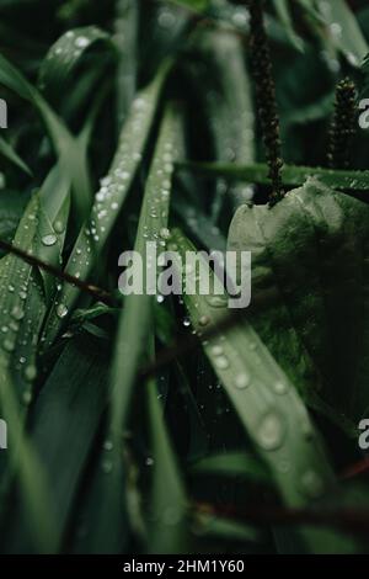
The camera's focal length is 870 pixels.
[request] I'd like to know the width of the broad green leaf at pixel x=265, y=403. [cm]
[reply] I'd say 0.8 cm.
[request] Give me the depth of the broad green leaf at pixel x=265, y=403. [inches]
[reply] The broad green leaf at pixel x=265, y=403 sits about 4.4 in away.
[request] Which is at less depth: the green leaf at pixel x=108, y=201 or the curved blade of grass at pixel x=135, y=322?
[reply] That would be the curved blade of grass.
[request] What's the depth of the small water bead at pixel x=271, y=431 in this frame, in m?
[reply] It's about 0.110 m away.
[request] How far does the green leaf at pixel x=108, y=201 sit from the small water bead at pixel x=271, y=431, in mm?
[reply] Roughly 55 mm.
